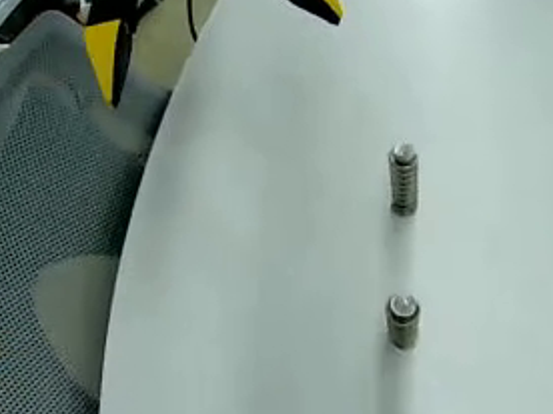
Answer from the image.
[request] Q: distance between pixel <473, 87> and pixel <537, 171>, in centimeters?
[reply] Around 8.9cm, point to point.
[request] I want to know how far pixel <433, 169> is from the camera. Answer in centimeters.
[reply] It's roughly 27.0cm from the lens.
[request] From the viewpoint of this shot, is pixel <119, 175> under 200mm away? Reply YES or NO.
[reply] NO
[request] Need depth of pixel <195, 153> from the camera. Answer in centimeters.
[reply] Its depth is about 33.3cm.
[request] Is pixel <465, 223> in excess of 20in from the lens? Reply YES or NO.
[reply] NO
